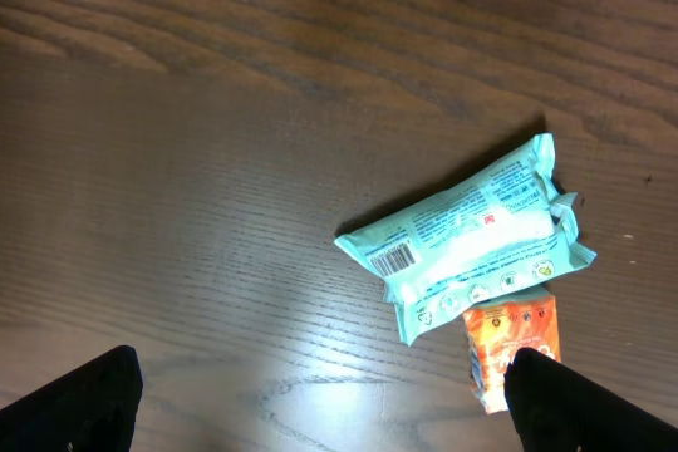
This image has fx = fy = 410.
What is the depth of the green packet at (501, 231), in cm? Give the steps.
True size ≈ 12.2 cm
Endpoints: (385, 291), (575, 193)
Apparent size = √((575 − 385)² + (291 − 193)²) = 214 px
Depth = focal length × true size ÷ apparent size = 410 × 12.2 ÷ 214 = 23.4 cm
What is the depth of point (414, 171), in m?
0.24
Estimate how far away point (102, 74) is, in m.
0.24
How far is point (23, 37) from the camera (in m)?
0.23
